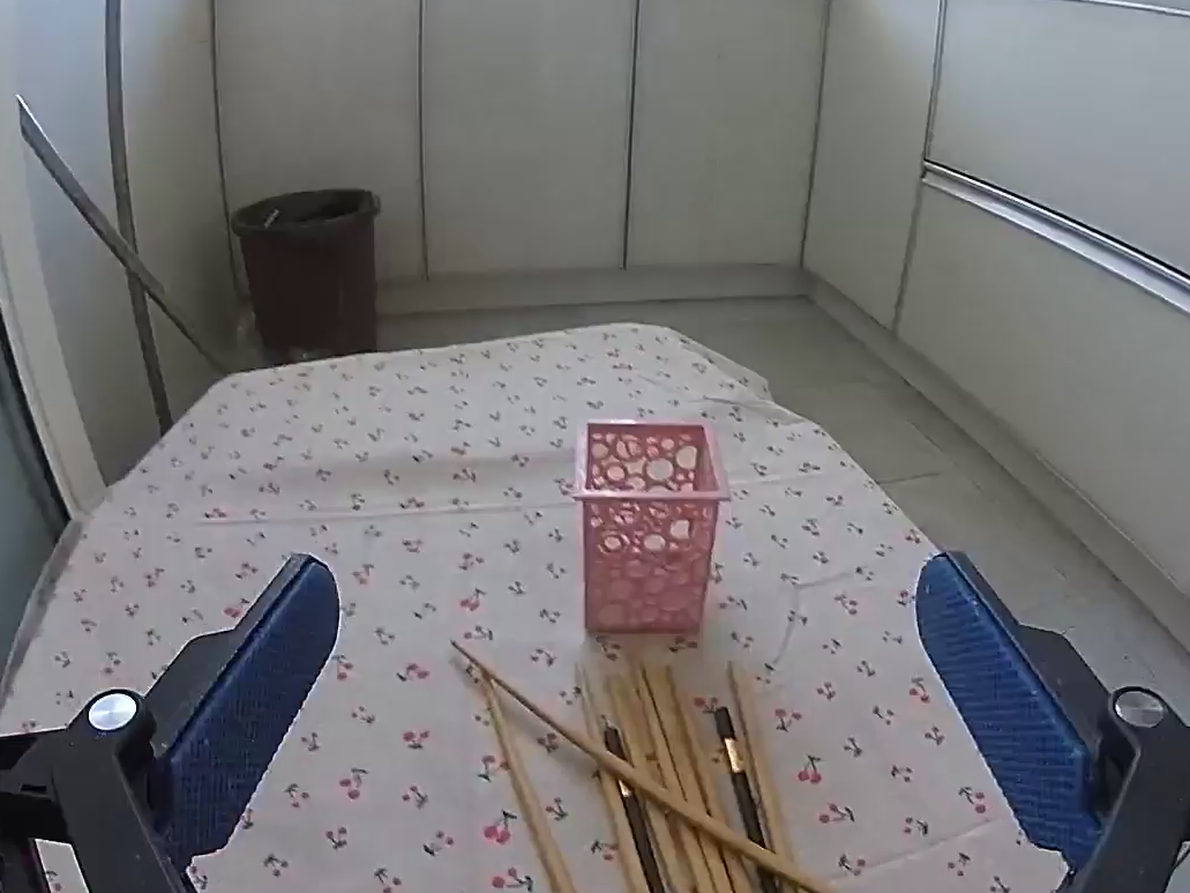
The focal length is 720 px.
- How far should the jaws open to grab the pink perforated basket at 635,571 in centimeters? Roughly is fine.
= 7
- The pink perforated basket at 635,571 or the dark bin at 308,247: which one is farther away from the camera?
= dark bin
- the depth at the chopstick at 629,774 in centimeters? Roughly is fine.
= 30
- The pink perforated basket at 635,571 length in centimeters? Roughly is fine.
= 12
